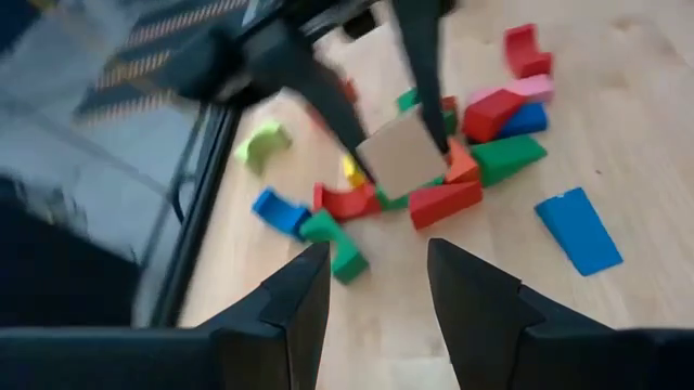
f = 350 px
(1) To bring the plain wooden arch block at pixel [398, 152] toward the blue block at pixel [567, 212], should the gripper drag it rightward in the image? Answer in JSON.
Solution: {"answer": "yes"}
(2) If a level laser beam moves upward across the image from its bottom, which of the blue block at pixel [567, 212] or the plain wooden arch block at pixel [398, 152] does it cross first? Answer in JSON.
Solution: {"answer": "the blue block"}
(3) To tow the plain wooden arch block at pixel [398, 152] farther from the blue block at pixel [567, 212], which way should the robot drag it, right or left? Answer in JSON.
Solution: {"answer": "left"}
